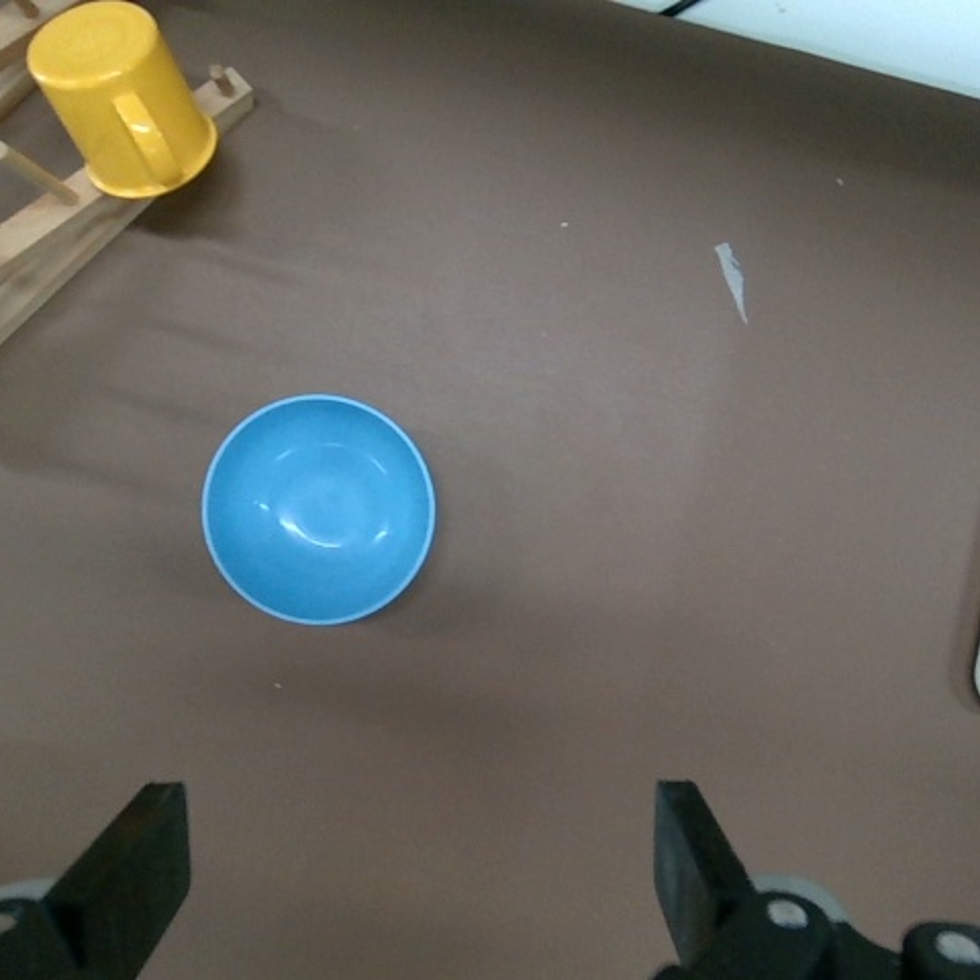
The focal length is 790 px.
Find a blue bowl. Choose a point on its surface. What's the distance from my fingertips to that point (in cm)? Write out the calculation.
Where the fingertips would meet: pixel (424, 798), depth ≈ 16.4 cm
Blue bowl: pixel (319, 509), depth ≈ 49.6 cm
Ahead = object depth − fingertip depth = 49.6 − 16.4 = 33.2 cm
Right of the fingertips ≈ -8.6 cm
Down from the fingertips ≈ -5.6 cm
Distance = √(ahead² + right² + down²) = √(33.2² + (-8.6)² + (-5.6)²) = 34.7 cm
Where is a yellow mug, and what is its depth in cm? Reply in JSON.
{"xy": [127, 99], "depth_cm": 38.5}
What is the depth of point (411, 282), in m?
0.506
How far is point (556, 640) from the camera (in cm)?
52.3
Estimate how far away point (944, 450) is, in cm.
52.8
